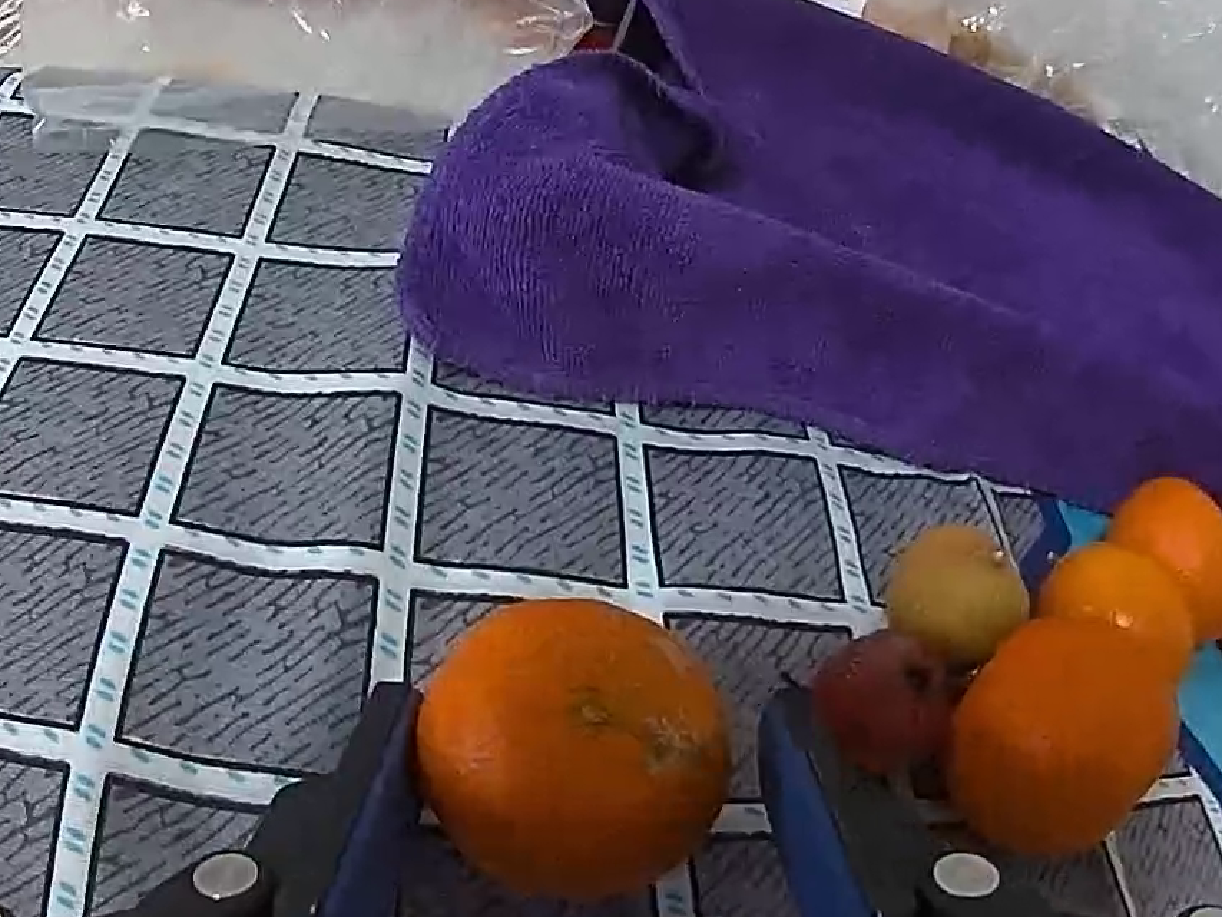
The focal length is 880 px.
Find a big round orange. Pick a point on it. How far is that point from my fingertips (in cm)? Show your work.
Where the fingertips would meet: at (593, 713), depth ≈ 13.1 cm
Big round orange: at (575, 747), depth ≈ 9.8 cm
Forward = object depth - fingertip depth = 9.8 - 13.1 = -3.3 cm
Right of the fingertips ≈ -0.2 cm
Down from the fingertips ≈ -0.5 cm
Straight-line distance = sqrt(forward^2 + right^2 + down^2) = sqrt((-3.3)^2 + (-0.2)^2 + (-0.5)^2) = 3.3 cm
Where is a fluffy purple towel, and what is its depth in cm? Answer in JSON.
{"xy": [868, 264], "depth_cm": 16.5}
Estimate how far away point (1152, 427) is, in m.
0.176
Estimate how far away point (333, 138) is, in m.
0.207
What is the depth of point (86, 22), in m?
0.197
